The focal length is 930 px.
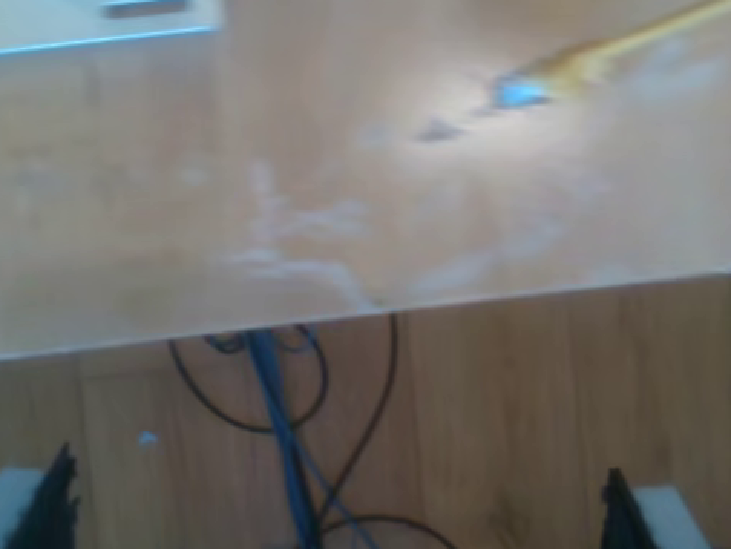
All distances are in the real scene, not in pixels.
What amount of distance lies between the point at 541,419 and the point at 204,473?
1.344 ft

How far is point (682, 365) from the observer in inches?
45.03

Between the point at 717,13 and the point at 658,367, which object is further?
the point at 658,367

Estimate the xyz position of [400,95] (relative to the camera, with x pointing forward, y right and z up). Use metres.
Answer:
(0.356, 0.013, 0.068)

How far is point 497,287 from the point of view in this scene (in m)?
0.367

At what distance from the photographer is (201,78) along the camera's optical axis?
349 millimetres

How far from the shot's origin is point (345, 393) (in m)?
1.114

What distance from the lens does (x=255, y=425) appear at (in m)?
1.116

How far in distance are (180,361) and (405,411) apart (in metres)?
0.275

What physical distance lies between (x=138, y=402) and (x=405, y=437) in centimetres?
32.0

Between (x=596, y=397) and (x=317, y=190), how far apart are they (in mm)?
855

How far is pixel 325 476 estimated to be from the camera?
3.695 feet

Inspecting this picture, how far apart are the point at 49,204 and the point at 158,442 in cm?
80.4

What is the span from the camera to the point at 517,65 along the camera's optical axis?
1.169 ft

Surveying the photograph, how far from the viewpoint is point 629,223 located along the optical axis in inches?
14.42

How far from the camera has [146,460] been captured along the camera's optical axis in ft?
3.656

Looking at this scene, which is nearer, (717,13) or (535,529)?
(717,13)

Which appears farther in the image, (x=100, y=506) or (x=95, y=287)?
(x=100, y=506)

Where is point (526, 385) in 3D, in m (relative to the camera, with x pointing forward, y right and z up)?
(1.132, 0.193, -0.133)

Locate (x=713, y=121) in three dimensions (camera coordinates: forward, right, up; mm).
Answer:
(363, 133, 59)

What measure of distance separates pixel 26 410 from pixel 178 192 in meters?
0.844
